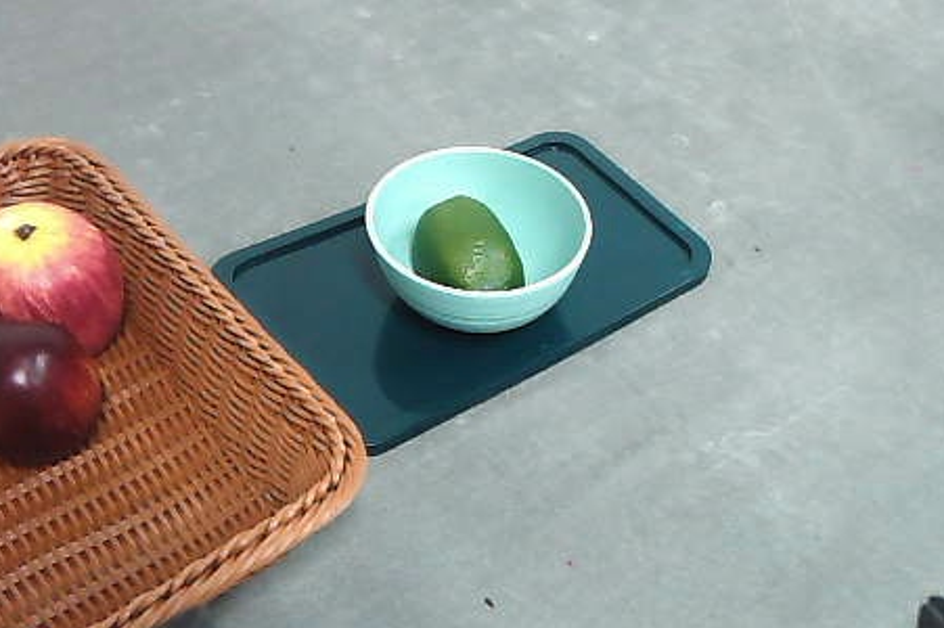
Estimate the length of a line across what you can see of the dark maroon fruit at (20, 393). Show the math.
True size ≈ 6.3 cm
Endpoints: (20, 323), (20, 463)
Apparent size = 463 - 323 = 140 px
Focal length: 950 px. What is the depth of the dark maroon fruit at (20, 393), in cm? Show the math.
Depth = focal length · true size / apparent size = 950 · 6.3 / 140 = 42.8 cm
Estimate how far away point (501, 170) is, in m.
0.547
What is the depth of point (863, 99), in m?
0.729
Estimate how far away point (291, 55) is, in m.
0.688
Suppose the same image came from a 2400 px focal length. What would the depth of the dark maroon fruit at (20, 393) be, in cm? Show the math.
Depth = focal length · true size / apparent size = 2400 · 6.3 / 140 = 108.0 cm
